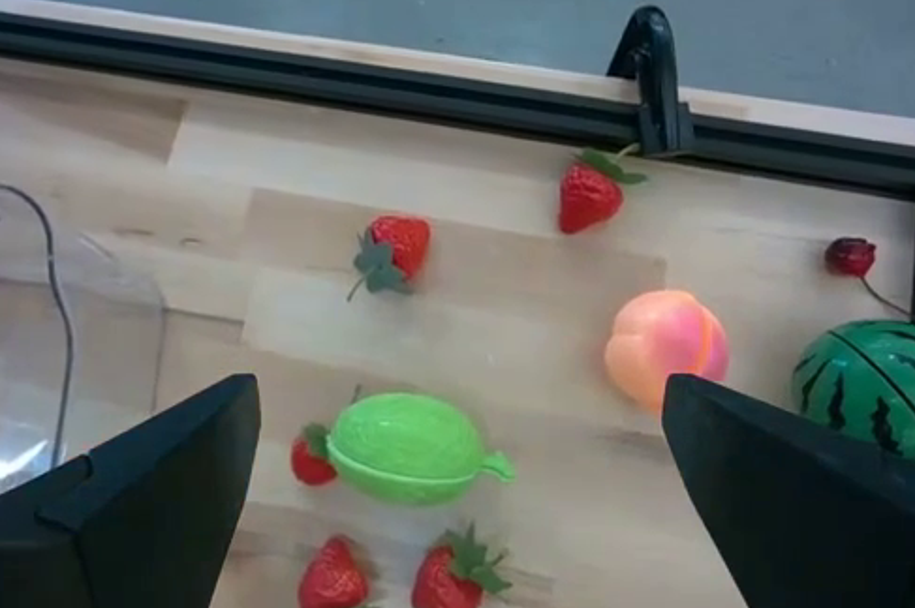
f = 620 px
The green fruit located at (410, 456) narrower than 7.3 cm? Yes
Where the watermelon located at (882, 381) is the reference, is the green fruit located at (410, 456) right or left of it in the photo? Left
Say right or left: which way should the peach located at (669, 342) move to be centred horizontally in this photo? Left
